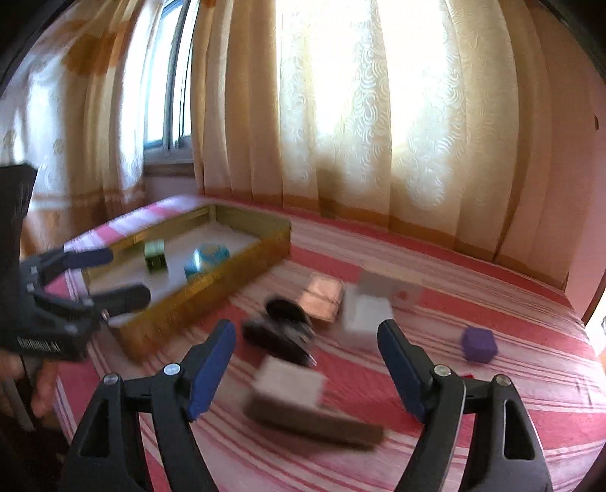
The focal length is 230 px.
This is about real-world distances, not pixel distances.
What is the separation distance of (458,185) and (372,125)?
0.665ft

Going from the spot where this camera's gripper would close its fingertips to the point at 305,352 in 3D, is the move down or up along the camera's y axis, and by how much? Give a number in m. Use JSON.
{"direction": "down", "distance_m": 0.037}

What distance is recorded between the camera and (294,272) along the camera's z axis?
0.325 m

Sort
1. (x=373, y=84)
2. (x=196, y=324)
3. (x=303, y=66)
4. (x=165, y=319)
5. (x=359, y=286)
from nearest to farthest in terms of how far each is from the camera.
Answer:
(x=165, y=319) → (x=196, y=324) → (x=359, y=286) → (x=373, y=84) → (x=303, y=66)

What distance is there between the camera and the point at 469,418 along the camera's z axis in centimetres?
13.1

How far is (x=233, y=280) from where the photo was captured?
0.260 m

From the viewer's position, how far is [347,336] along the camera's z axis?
0.677 ft

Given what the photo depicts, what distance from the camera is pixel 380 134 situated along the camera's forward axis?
14.91 inches

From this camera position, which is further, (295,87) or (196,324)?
(295,87)

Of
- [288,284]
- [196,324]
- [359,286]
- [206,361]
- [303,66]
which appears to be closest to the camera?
[206,361]

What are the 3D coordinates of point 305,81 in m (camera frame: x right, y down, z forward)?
(0.000, -0.382, 0.387)

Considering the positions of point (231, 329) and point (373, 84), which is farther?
point (373, 84)

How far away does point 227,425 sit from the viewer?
0.133m

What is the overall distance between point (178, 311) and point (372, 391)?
0.190m

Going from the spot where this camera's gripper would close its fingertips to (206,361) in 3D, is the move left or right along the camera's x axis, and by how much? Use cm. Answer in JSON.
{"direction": "left", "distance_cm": 3.9}

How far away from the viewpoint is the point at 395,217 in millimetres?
469

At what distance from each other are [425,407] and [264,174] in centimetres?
56.8

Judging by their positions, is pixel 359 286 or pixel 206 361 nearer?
pixel 206 361

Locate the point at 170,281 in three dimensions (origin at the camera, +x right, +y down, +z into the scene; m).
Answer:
(-0.180, 0.027, 0.272)

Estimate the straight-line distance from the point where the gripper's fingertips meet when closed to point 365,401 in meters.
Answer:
0.097

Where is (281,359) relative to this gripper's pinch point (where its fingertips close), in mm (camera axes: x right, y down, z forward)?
(-23, 51, 64)

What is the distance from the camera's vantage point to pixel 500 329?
8.87 inches

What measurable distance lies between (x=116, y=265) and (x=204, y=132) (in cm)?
47.8

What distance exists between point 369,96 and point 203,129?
0.486 m

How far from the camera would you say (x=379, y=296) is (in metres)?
0.266

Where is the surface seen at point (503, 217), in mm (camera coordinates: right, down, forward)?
(400, -89, 337)

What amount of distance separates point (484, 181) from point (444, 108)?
0.162 metres
